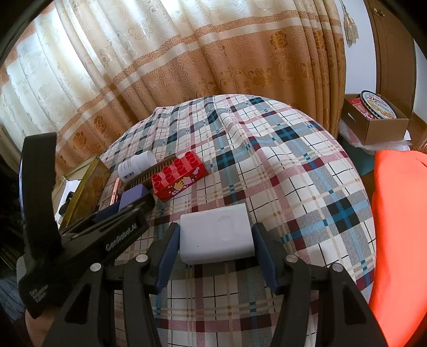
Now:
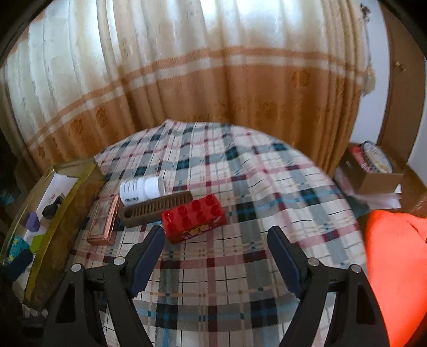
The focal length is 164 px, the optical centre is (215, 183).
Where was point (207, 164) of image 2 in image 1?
[192, 132]
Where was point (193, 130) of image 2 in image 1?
[179, 108]
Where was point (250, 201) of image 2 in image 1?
[229, 150]
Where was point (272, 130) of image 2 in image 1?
[263, 95]
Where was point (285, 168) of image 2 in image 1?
[262, 116]
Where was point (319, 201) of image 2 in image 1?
[298, 136]
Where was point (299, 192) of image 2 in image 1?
[276, 132]
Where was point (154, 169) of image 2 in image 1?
[148, 149]
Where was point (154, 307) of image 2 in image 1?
hidden
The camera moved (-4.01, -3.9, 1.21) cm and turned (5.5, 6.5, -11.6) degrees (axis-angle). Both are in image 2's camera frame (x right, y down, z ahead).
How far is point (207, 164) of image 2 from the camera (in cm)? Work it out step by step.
Match in image 1: (192, 132)
Lens distortion: small
Without the rotation = (192, 132) rotated by (-5.5, -6.5, 11.6) degrees = (183, 143)
Disparity in x = 183 - 207 = -24 px
Pixels from centre = 183 - 215 = -32 px
Depth = (focal length * move right - pixels from centre * move ahead) / disparity = (164 * (-4.01) - (-32) * 1.21) / (-24) = (-657.64 - (-38.72)) / (-24) = -618.92 / (-24) = 25.8 cm
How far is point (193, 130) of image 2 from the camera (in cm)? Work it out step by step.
Match in image 1: (179, 108)
Lens distortion: too large to triangulate
Depth: about 33.1 cm
